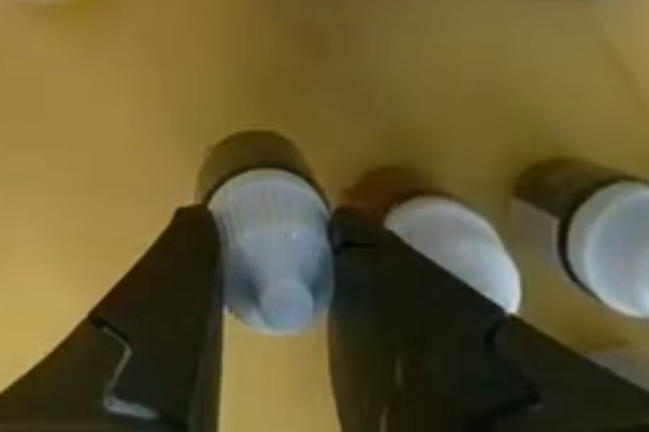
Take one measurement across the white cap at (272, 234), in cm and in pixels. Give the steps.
True size ≈ 2.1 cm
Endpoints: (260, 168), (290, 331)
Size in the image = √((290 - 260)² + (331 - 168)²) = 166 px
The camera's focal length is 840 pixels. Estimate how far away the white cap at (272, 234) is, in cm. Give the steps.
Distance from the camera = focal length · true size / size in the image = 840 · 2.1 / 166 = 10.6 cm
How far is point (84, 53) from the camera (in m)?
0.14
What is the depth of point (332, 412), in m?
0.15
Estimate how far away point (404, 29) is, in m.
0.14
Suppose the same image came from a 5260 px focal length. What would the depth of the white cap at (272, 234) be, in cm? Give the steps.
Distance from the camera = focal length · true size / size in the image = 5260 · 2.1 / 166 = 66.5 cm
